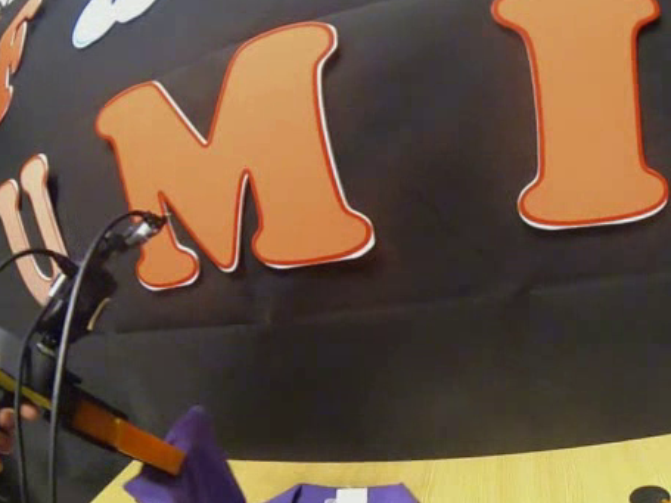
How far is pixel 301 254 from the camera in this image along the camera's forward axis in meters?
0.54

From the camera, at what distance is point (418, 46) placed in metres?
0.43

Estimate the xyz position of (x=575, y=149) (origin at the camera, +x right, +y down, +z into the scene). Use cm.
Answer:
(22.5, -12.1, 41.3)

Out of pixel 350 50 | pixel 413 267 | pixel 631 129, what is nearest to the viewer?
pixel 631 129

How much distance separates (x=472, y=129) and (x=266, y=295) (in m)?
0.32

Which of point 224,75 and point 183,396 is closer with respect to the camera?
point 224,75

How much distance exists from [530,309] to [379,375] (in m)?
0.22

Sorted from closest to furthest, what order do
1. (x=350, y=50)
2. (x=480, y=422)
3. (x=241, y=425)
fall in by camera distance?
(x=350, y=50) → (x=480, y=422) → (x=241, y=425)

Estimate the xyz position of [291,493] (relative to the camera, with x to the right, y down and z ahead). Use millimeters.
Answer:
(-93, 392, 624)

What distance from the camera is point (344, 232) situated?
0.51 meters

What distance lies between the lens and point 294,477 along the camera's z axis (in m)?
0.70

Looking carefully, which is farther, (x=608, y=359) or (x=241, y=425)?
(x=241, y=425)

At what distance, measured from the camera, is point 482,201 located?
0.46 meters

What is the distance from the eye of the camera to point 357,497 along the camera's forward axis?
1.917 ft

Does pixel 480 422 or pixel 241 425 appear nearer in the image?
pixel 480 422

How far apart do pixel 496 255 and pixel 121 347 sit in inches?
23.94

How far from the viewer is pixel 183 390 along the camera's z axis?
2.363 feet

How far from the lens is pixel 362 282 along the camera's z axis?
1.761 feet

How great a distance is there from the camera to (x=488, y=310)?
51.1 cm

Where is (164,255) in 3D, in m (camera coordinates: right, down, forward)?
(-0.229, -0.002, 0.599)

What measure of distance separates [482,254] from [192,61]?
1.408 feet

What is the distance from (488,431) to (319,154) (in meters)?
0.47

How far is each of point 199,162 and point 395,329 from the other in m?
0.32
